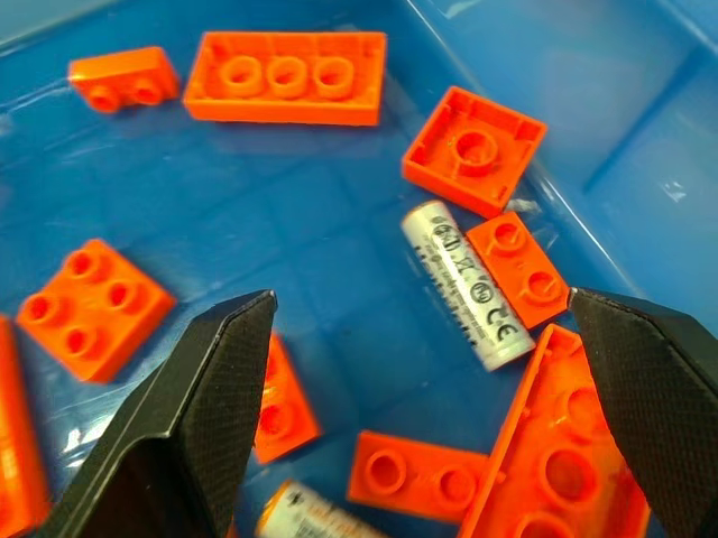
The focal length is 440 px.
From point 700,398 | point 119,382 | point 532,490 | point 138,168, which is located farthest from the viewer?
point 138,168

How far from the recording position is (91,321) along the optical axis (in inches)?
5.00

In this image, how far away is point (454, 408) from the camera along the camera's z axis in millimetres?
119

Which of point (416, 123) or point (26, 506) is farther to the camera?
point (416, 123)

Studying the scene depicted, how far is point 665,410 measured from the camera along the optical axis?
0.067 metres

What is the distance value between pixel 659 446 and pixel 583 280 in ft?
0.230

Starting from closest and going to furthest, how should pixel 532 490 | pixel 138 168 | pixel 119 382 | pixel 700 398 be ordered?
1. pixel 700 398
2. pixel 532 490
3. pixel 119 382
4. pixel 138 168

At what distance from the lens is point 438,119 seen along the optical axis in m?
0.137

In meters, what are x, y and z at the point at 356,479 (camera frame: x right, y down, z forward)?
(0.001, 0.052, 0.109)

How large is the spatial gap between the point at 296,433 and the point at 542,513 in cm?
6.1

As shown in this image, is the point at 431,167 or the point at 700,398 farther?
the point at 431,167

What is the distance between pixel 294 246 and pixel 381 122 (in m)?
0.054

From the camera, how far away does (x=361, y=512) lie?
111 millimetres

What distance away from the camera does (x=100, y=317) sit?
127 millimetres

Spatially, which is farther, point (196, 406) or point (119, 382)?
point (119, 382)

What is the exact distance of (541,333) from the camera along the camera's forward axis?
123 millimetres

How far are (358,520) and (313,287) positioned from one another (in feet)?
0.206

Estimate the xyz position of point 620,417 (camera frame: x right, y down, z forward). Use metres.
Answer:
(0.049, 0.027, 0.080)

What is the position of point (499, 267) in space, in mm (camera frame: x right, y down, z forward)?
(43, 0, 129)

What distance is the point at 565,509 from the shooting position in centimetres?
10.1

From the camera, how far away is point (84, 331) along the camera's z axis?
123 millimetres

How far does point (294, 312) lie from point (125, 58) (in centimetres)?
10.9

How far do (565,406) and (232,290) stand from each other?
0.316ft
